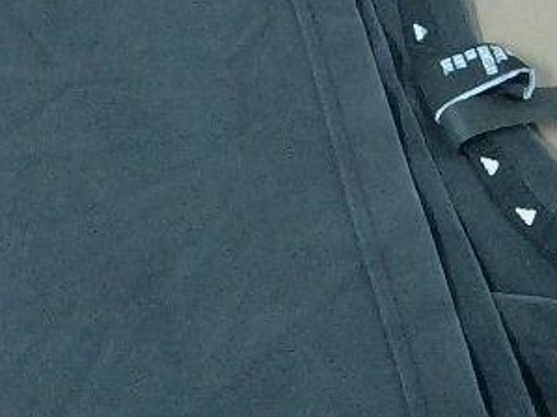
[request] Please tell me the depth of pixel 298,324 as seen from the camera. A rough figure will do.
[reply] 27 cm
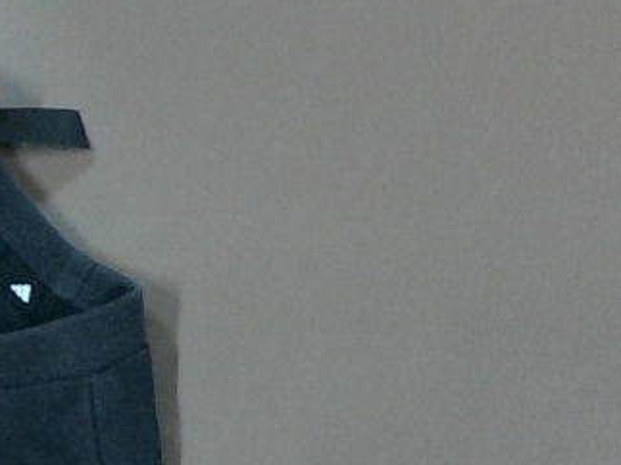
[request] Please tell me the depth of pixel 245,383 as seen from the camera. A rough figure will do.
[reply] 24 cm
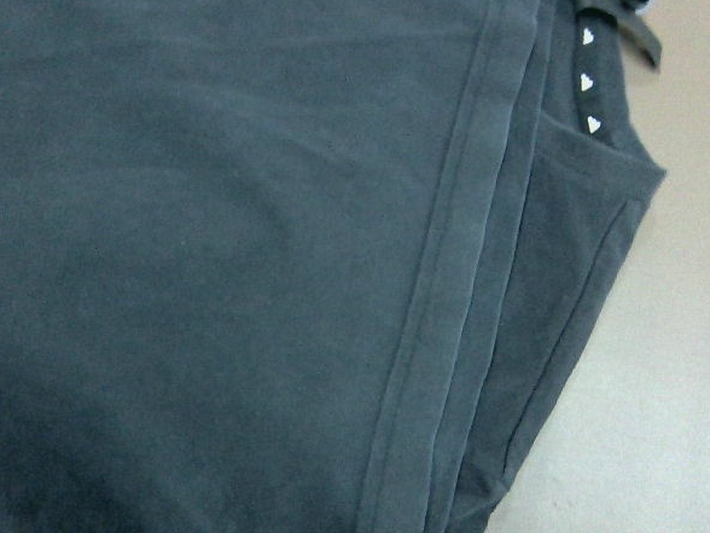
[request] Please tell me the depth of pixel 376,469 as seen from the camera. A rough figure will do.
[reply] 19 cm
